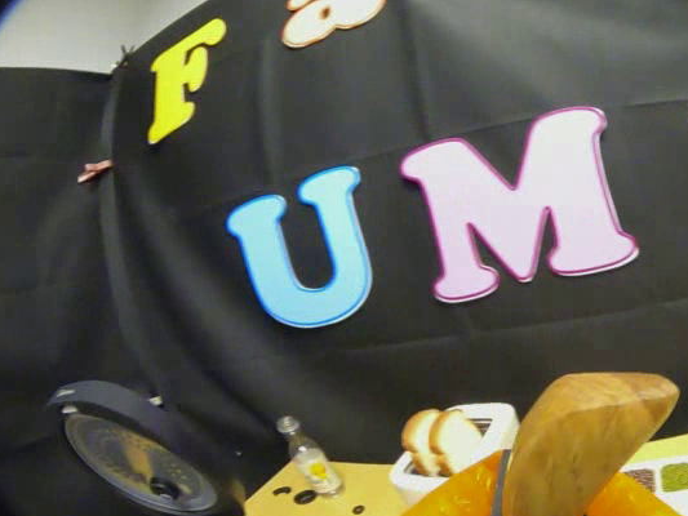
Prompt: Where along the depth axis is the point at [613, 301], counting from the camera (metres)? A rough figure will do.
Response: It's roughly 0.57 m from the lens.

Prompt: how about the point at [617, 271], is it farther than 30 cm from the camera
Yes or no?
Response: Yes

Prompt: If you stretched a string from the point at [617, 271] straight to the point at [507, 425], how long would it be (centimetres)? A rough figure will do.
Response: Somewhere around 34 cm.

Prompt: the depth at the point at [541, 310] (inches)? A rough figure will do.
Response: Approximately 25 in.

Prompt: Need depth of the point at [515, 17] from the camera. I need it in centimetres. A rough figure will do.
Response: About 61 cm.

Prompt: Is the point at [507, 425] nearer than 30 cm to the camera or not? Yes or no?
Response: No

